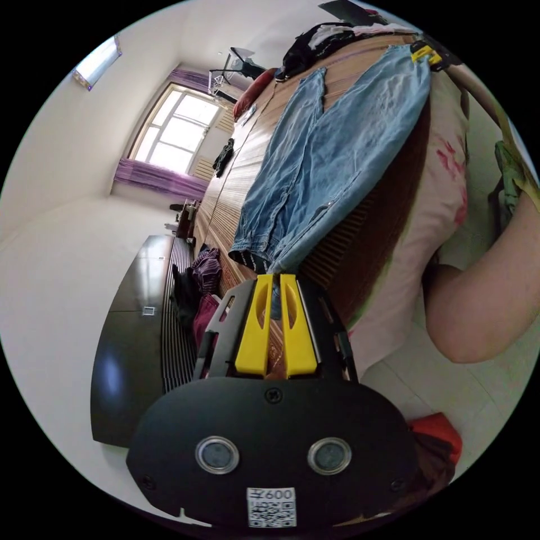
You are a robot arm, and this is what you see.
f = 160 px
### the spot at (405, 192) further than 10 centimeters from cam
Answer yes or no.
yes

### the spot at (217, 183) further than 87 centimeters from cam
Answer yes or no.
yes

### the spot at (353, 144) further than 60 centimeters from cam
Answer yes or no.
no

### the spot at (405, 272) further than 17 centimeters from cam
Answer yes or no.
yes

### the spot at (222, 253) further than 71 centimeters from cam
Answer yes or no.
yes

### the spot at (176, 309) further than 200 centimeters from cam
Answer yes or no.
no

